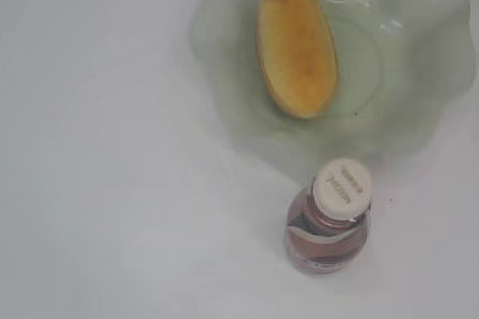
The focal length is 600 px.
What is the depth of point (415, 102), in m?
0.481
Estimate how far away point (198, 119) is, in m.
0.490
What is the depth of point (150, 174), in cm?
47.8
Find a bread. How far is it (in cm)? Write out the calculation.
Location: (296, 52)
Opposite edges: (258, 50), (330, 36)
Span in pixels = √((330 - 258)² + (50 - 36)²) = 73 px
Physical span ≈ 5.5 cm
Distance = focal length × physical span / span in pixels = 600 × 5.5 / 73 = 45.2 cm
